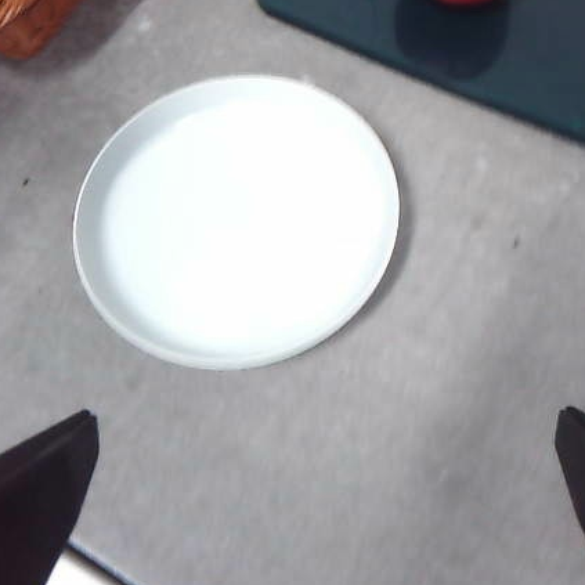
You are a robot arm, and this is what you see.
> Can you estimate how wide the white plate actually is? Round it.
19 centimetres
